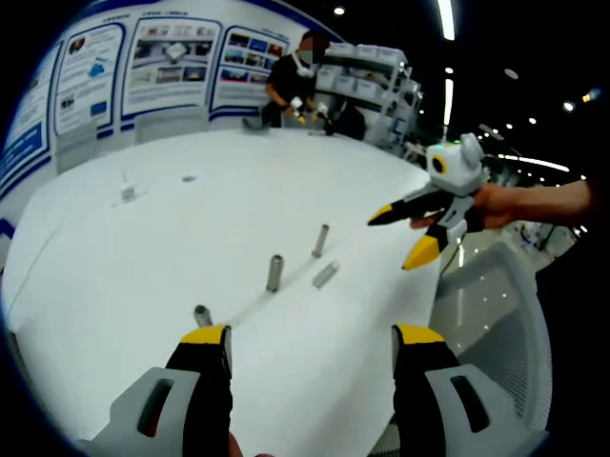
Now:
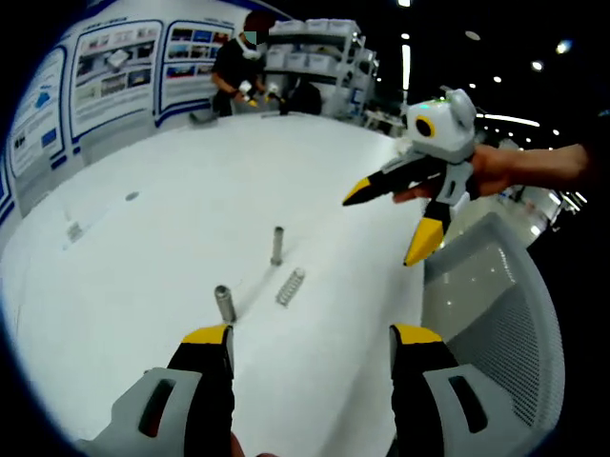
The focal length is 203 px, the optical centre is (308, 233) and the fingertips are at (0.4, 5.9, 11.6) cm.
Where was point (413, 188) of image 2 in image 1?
[427, 217]
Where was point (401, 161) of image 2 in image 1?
[420, 192]
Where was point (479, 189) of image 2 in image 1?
[483, 222]
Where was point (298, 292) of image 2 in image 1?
[330, 281]
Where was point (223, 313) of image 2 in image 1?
[270, 280]
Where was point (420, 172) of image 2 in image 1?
[435, 204]
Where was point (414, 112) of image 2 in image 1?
[431, 151]
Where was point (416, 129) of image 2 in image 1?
[432, 165]
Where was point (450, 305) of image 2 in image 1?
[460, 318]
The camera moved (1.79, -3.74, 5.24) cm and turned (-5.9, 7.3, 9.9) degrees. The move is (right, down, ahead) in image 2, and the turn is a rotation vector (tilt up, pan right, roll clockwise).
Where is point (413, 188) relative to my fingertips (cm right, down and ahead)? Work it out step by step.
Same point in image 1: (427, 217)
Lens distortion: too large to triangulate
Depth by eye ≈ 23.8 cm
Right of the camera ≈ 13.9 cm
Down from the camera ≈ -5.9 cm
From the fingertips = (right, down, depth) - fingertips = (13.9, -5.9, 23.8) - (0.4, 5.9, 11.6) = (13.5, -11.8, 12.2) cm
Is that point where the fingertips would close? no
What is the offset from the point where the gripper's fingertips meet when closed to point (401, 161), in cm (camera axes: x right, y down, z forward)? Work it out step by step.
Same point in image 1: (420, 192)
Lens distortion: too large to triangulate
Depth by eye ≈ 23.1 cm
Right of the camera ≈ 12.1 cm
Down from the camera ≈ -9.3 cm
From the fingertips = (right, down, depth) - fingertips = (12.1, -9.3, 23.1) - (0.4, 5.9, 11.6) = (11.7, -15.2, 11.5) cm
Is that point where the fingertips would close? no
